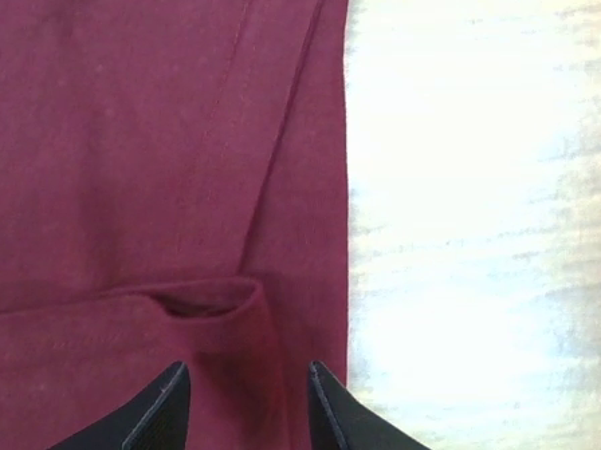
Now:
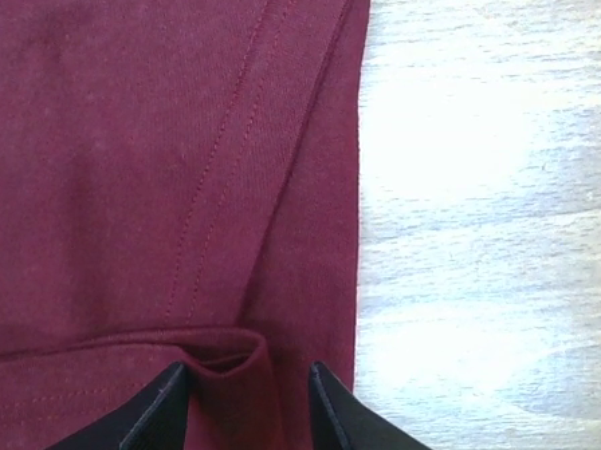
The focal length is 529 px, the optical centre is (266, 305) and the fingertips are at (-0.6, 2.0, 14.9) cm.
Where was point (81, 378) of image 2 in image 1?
[96, 325]
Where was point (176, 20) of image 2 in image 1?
out of view
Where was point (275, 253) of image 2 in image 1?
[271, 205]
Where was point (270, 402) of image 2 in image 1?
[271, 346]
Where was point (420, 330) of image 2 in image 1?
[409, 277]
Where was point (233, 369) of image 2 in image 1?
[237, 314]
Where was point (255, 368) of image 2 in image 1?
[255, 312]
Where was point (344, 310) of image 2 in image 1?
[337, 258]
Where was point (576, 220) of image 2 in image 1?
[549, 168]
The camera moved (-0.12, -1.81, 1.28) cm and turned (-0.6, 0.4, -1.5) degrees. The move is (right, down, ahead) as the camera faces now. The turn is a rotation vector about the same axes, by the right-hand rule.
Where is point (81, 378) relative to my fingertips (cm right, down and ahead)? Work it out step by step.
Same point in image 1: (96, 325)
Lens distortion: small
Without the rotation = (96, 325) rotated by (0.6, -0.4, 1.5) degrees = (92, 315)
Shift in y = 315 - 378 = -63 px
Pixels from centre = 315 - 305 = 10 px
Depth = (focal length * move down - pixels from centre * move ahead) / shift = (529 * (-1.81) - 10 * 1.28) / (-63) = (-957.49 - 12.8) / (-63) = -970.29 / (-63) = 15.4 cm
Right of the camera = (x - centre x) * depth / focal length = (81 - 266) * 15.4 / 529 = -5.4 cm
Down from the camera = (y - centre y) * depth / focal length = (378 - 305) * 15.4 / 529 = 2.1 cm
From the fingertips = (right, down, depth) - fingertips = (-5.4, 2.1, 15.4) - (-0.6, 2.0, 14.9) = (-4.8, 0.1, 0.5) cm
Between the fingers? maybe
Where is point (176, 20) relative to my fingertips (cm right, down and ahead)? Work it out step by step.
Same point in image 1: out of view, so can't triangulate
Depth by eye ≈ 14.6 cm
Right of the camera = (x - centre x) * depth / focal length = (176 - 266) * 14.6 / 529 = -2.5 cm
Down from the camera = (y - centre y) * depth / focal length = (20 - 305) * 14.6 / 529 = -7.9 cm
From the fingertips = (right, down, depth) - fingertips = (-2.5, -7.9, 14.6) - (-0.6, 2.0, 14.9) = (-1.9, -9.9, -0.3) cm
Between the fingers? no
